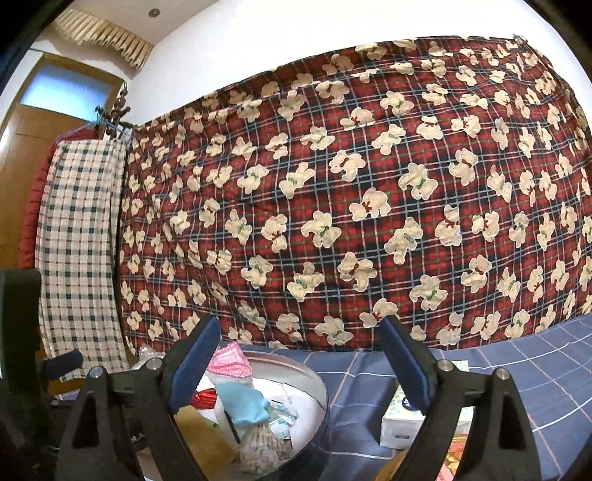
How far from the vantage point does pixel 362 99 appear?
0.42 meters

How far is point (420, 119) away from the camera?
0.37 meters

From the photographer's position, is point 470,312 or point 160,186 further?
point 160,186

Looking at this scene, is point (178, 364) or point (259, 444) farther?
point (259, 444)

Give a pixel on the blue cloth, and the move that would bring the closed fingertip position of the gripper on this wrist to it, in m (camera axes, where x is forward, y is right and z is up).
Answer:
(239, 403), offset (0.055, -0.059, -0.109)

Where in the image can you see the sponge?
(208,432)

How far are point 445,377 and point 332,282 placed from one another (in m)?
0.37

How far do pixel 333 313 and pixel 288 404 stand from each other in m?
0.21

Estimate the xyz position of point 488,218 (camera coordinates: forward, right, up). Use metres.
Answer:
(0.328, 0.373, 0.072)

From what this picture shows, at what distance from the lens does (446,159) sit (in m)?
0.34

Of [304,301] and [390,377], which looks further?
[304,301]

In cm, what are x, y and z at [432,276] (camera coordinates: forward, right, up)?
(37.1, 25.0, -3.9)

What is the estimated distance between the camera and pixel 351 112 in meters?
0.43

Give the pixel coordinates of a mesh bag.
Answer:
(263,448)

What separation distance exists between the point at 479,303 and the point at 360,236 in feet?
0.95

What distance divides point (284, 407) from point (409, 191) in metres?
0.40

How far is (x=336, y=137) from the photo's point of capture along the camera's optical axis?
44.1cm

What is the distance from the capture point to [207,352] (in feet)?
0.31

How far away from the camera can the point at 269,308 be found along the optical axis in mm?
485

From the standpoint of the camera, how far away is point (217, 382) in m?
0.22
